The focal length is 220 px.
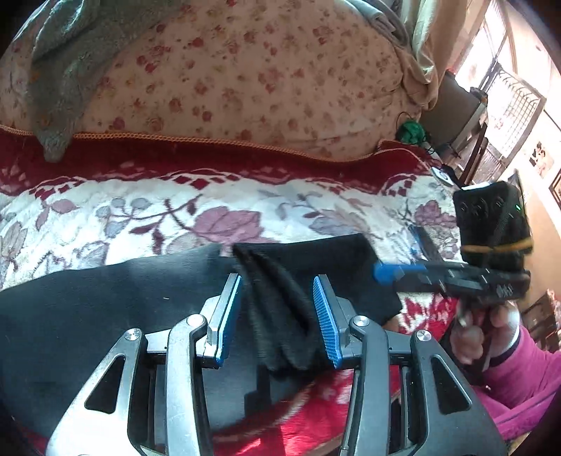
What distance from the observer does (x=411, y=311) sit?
277mm

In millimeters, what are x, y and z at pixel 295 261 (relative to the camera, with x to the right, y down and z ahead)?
(17, 29, 200)

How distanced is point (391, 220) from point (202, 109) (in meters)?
0.476

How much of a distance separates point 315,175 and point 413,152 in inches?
17.68

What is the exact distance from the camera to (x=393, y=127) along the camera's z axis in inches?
26.01

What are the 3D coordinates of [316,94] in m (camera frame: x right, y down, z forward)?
(0.099, -0.354, 0.477)

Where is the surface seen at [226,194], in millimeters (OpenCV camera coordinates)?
(-76, -53, 312)

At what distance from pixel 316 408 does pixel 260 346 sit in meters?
0.102

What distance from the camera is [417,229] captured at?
18.53 inches

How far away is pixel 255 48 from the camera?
34.9 cm

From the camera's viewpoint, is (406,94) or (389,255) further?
(406,94)

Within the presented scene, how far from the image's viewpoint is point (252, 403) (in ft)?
0.395

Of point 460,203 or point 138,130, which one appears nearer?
point 460,203

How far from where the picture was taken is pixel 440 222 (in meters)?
0.471

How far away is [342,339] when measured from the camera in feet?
0.240

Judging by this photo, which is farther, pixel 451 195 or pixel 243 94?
pixel 451 195

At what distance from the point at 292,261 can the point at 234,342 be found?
0.089 metres

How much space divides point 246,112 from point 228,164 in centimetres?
12.4

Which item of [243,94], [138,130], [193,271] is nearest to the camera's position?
[193,271]

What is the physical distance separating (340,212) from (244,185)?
0.176m

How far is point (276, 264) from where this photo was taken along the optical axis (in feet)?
0.579

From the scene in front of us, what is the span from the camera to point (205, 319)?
80mm

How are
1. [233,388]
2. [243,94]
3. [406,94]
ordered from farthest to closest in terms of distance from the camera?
[406,94]
[243,94]
[233,388]
